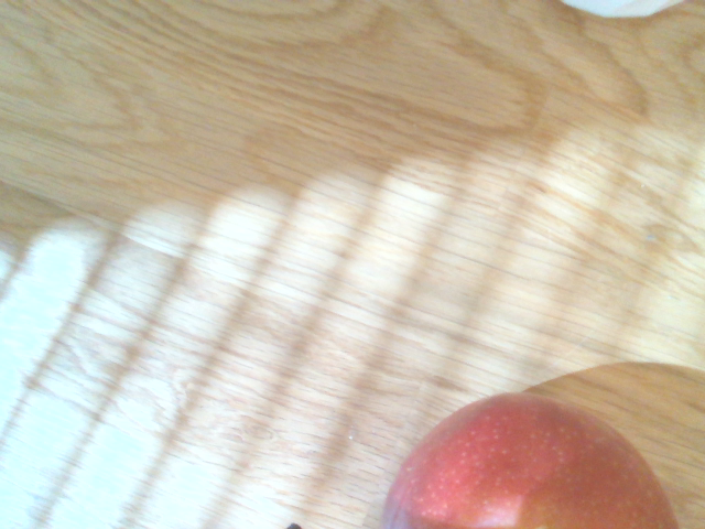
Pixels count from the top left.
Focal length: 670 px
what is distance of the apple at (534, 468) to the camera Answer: About 0.139 metres from the camera.
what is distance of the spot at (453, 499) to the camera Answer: About 0.139 metres from the camera.
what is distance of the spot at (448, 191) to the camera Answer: About 0.204 metres from the camera.
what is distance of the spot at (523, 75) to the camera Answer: About 0.210 metres from the camera.
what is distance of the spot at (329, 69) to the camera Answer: About 0.209 metres from the camera.
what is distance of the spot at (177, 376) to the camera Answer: About 0.194 metres from the camera.
